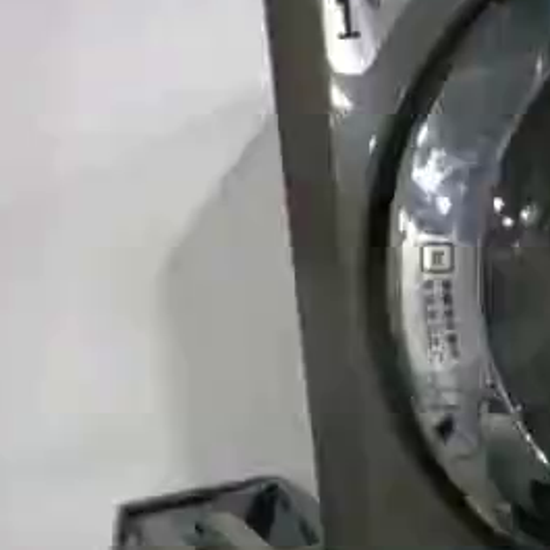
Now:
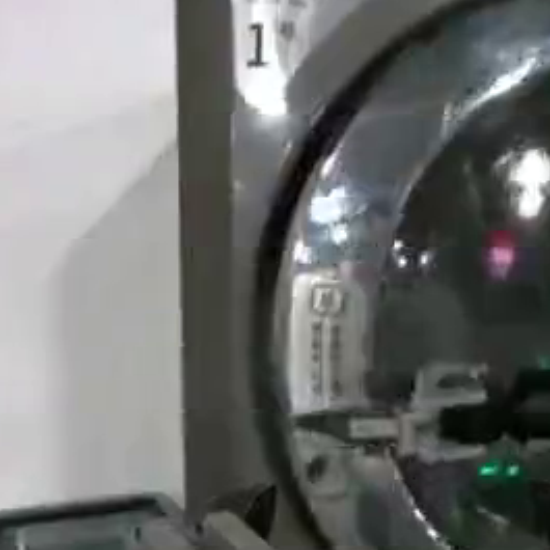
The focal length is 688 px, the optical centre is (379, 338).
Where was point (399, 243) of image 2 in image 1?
[499, 202]
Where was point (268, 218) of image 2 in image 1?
[372, 188]
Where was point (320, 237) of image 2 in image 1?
[423, 202]
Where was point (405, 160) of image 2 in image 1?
[501, 115]
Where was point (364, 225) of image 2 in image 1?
[464, 186]
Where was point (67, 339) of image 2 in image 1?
[178, 335]
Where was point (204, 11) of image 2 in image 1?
out of view
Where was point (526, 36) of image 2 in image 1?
out of view
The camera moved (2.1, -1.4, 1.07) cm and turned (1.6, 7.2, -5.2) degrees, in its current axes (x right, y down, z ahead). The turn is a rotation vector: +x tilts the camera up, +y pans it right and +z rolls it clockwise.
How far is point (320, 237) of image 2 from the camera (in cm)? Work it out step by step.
Match in image 1: (423, 202)
Lens distortion: small
With the camera's turn undone = (423, 202) rotated by (-1.6, -7.2, 5.2) degrees = (348, 223)
Shift in x = 348 - 320 = 28 px
Pixels from centre = 348 - 379 = -31 px
Depth = (focal length * move right - pixels from centre * move ahead) / shift = (688 * 2.1 - (-31) * 1.07) / 28 = (1444.8 - (-33.17)) / 28 = 1477.97 / 28 = 52.8 cm
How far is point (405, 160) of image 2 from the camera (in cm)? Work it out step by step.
Match in image 1: (501, 115)
Lens distortion: small
With the camera's turn undone = (501, 115) rotated by (-1.6, -7.2, 5.2) degrees = (431, 147)
Shift in x = 431 - 405 = 26 px
Pixels from centre = 431 - 379 = 52 px
Depth = (focal length * move right - pixels from centre * move ahead) / shift = (688 * 2.1 - 52 * 1.07) / 26 = (1444.8 - 55.64) / 26 = 1389.16 / 26 = 53.4 cm
